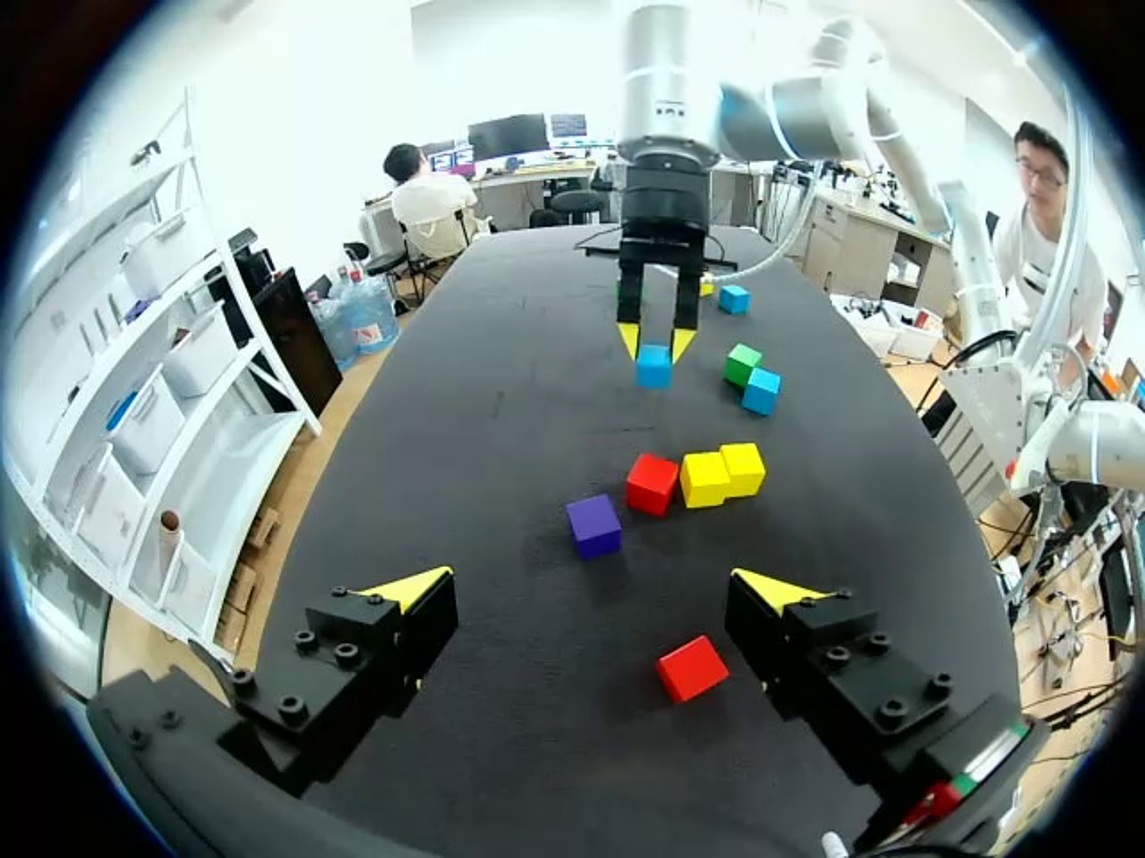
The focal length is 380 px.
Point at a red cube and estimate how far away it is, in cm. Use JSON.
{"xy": [653, 474], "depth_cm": 27.1}
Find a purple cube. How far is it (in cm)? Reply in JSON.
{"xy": [594, 519], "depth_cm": 24.8}
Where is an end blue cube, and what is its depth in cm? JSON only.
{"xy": [734, 295], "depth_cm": 45.8}
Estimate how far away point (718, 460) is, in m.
0.275
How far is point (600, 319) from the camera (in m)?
0.480
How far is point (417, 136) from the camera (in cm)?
206.1
